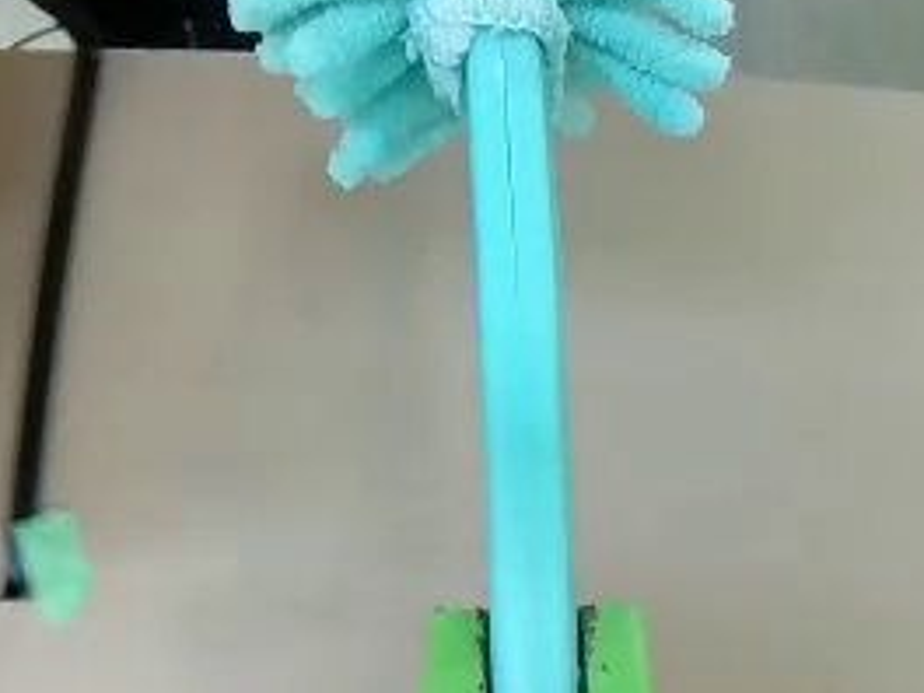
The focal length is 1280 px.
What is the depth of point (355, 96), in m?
0.16
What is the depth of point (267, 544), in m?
0.43
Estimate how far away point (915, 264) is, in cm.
41.4
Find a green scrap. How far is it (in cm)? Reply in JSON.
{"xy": [47, 544], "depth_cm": 44.8}
